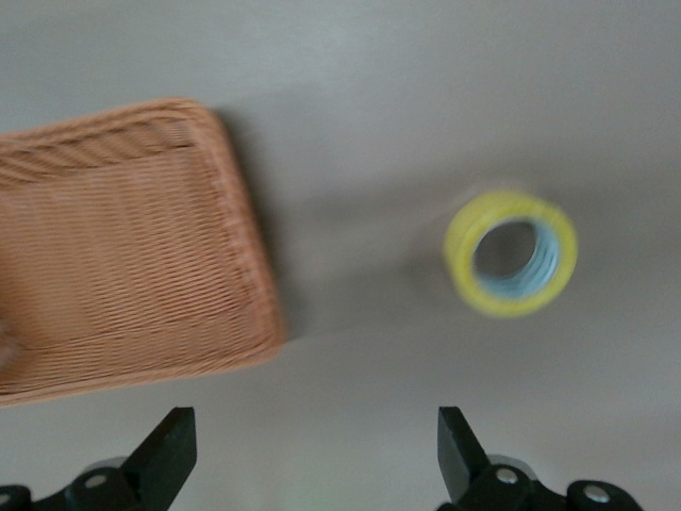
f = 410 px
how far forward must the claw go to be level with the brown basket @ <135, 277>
Roughly 251 millimetres
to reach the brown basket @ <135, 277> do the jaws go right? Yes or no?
No
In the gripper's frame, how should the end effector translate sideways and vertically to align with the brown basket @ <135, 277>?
Left 199 millimetres, up 23 millimetres
